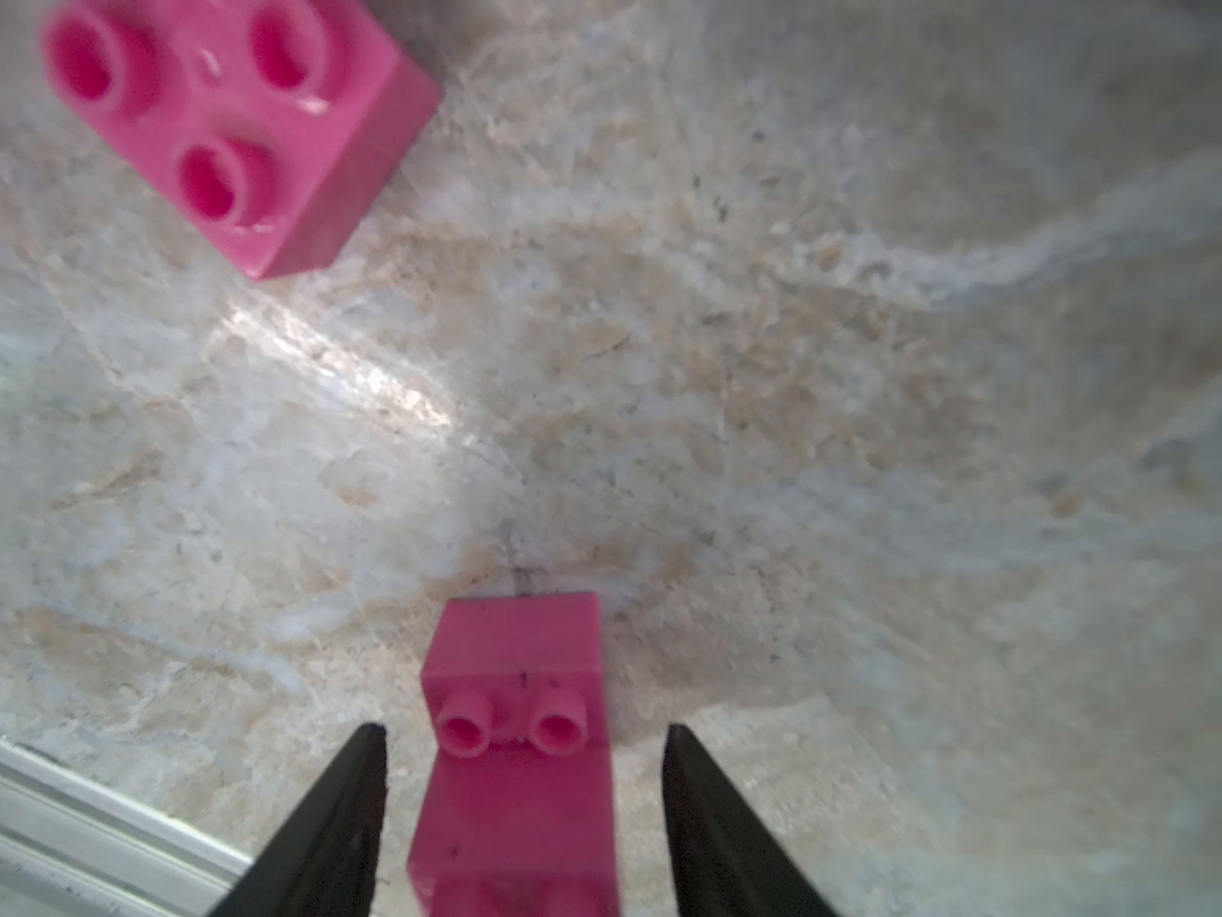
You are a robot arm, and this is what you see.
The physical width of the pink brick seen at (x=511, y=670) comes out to 0.031 metres.
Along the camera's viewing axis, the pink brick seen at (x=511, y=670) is 0.085 metres out.
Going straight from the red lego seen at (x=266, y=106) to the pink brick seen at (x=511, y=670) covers 0.079 metres.
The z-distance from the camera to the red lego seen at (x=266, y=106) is 0.058 metres.
